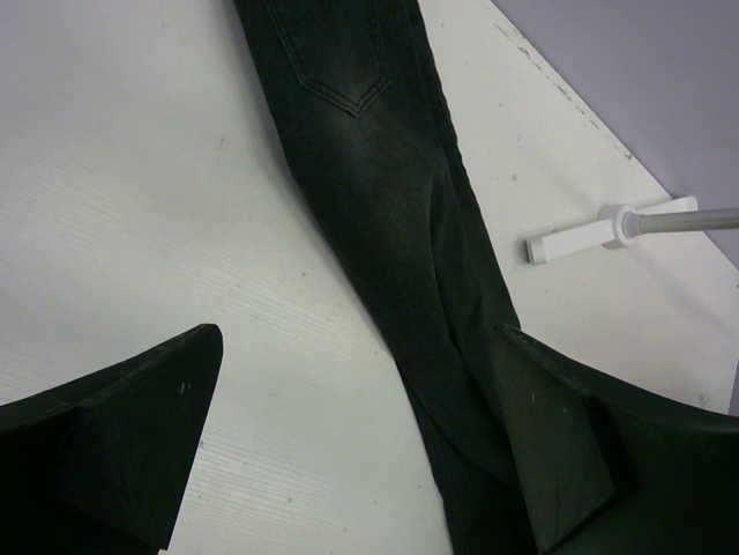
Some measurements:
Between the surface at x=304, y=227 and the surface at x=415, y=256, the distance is 4.0 inches.
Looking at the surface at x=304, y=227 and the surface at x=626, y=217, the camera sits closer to the surface at x=304, y=227.
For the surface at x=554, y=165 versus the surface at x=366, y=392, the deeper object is the surface at x=554, y=165.
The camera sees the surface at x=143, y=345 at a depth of 12.6 inches.
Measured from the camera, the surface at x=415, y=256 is 16.0 inches away.
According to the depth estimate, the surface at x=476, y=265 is 17.9 inches from the camera.
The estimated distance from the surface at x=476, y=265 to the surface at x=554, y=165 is 7.7 inches.
